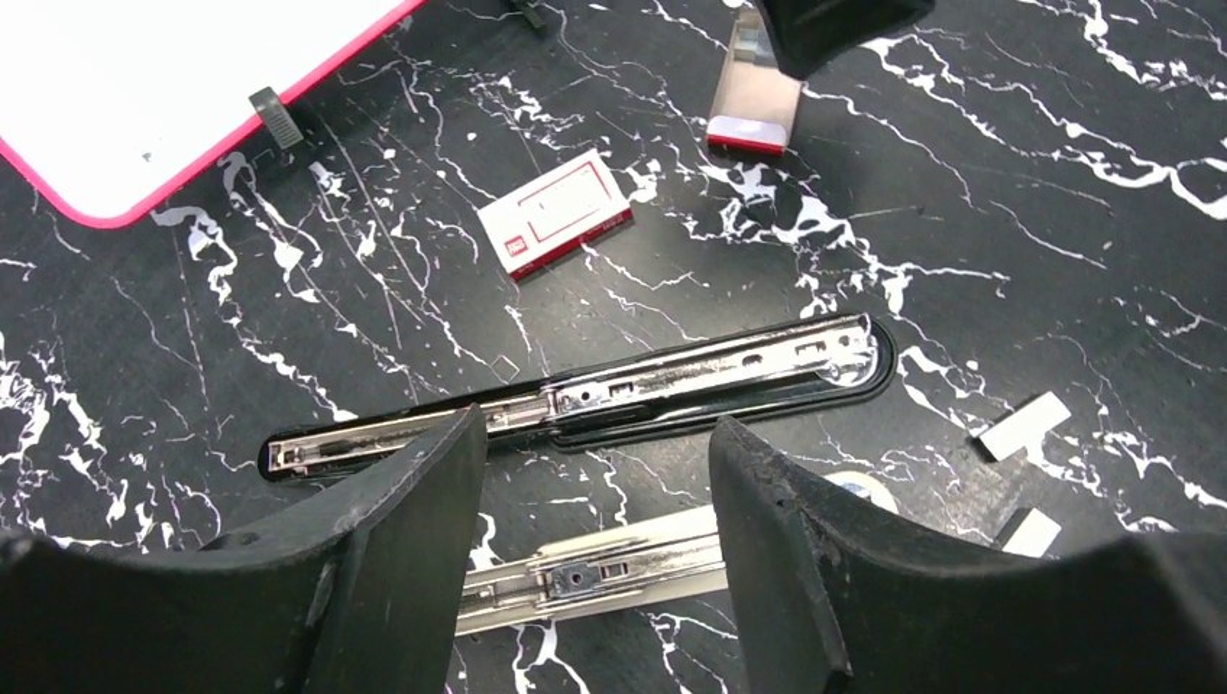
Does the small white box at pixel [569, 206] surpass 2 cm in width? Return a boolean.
true
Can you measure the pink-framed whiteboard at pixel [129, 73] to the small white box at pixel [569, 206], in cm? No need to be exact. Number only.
23
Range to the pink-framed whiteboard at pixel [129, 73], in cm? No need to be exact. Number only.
31
